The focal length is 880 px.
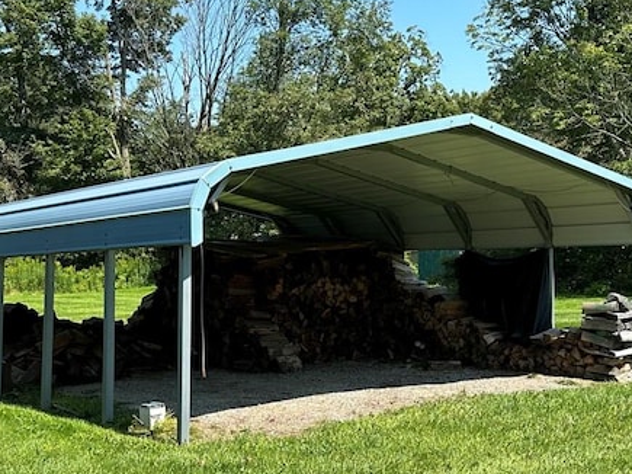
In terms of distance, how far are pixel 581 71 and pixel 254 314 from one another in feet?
54.2

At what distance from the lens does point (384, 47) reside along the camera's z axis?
33213 millimetres

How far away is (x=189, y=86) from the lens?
31.0m

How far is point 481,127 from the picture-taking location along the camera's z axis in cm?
767

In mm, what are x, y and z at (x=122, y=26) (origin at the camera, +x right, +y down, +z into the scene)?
(-7227, -7847, 32657)

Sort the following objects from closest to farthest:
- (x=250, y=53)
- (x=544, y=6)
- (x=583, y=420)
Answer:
(x=583, y=420) < (x=544, y=6) < (x=250, y=53)

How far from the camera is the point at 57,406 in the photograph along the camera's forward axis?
316 inches

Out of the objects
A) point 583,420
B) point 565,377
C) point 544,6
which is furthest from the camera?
point 544,6

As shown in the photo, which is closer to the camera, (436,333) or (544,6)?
(436,333)

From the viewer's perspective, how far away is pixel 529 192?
32.6 feet

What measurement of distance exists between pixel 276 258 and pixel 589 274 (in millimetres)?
15195

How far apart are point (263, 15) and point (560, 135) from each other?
506 inches

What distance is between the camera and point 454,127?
7531mm

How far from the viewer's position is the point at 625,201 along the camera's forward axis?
936 centimetres

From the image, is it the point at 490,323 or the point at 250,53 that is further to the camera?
the point at 250,53

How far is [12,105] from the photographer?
3360cm

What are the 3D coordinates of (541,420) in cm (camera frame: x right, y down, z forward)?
(179, 146, 700)

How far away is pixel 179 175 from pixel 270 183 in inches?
149

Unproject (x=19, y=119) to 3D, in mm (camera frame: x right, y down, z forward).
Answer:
(-11578, -4568, 33945)

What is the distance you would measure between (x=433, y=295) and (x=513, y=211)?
69.3 inches

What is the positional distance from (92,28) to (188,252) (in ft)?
88.4

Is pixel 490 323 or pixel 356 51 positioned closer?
pixel 490 323

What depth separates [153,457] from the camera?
5744 millimetres
